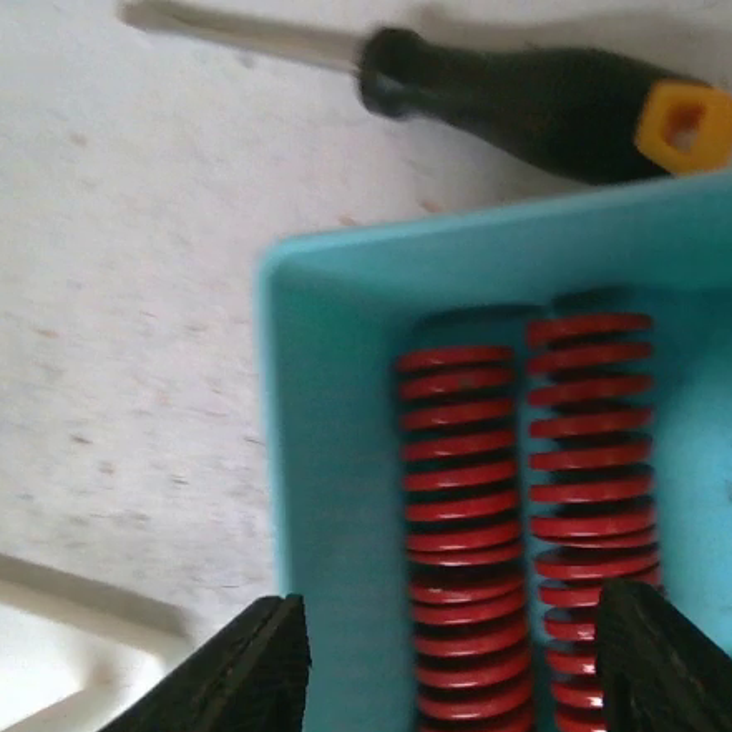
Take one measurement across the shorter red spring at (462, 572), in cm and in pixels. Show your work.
Actual size ≈ 2.7 cm
Endpoints: (412, 576), (521, 569)
Size in pixels = √((521 − 412)² + (576 − 569)²) = 109 px
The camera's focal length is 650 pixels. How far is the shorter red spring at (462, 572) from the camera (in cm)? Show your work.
Depth = focal length × actual size ÷ size in pixels = 650 × 2.7 ÷ 109 = 16.1 cm
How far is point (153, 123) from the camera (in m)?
0.213
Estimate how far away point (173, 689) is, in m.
0.065
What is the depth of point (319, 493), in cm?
12.8
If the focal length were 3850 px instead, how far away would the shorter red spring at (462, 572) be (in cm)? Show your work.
Depth = focal length × actual size ÷ size in pixels = 3850 × 2.7 ÷ 109 = 95.4 cm
